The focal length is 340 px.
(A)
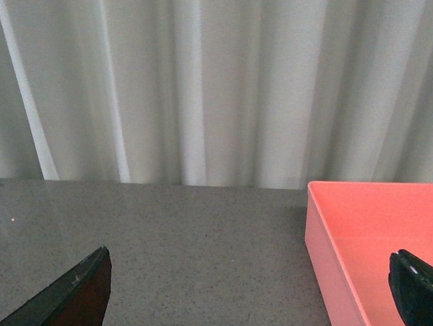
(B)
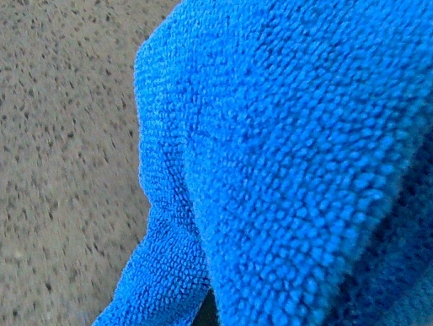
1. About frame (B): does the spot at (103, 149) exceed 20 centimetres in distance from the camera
No.
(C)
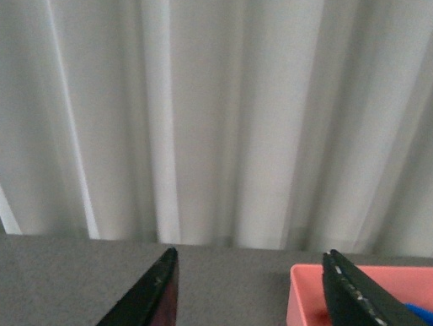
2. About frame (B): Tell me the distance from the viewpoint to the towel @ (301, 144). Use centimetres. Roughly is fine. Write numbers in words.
Six centimetres.
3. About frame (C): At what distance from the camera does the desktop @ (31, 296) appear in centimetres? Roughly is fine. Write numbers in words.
Fifty-two centimetres.
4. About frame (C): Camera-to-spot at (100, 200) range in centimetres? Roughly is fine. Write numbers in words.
Sixty centimetres.
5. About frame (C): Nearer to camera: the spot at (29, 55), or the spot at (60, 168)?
The spot at (29, 55).
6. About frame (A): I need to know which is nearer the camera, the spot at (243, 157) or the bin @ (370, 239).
The bin @ (370, 239).
